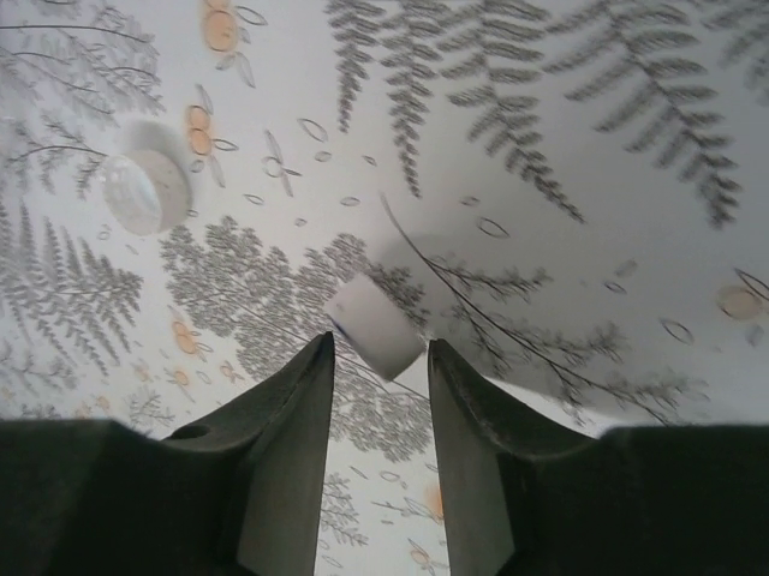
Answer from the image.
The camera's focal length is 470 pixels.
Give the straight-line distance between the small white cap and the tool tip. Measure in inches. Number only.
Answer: 0.5
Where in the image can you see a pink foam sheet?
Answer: Pink foam sheet not visible.
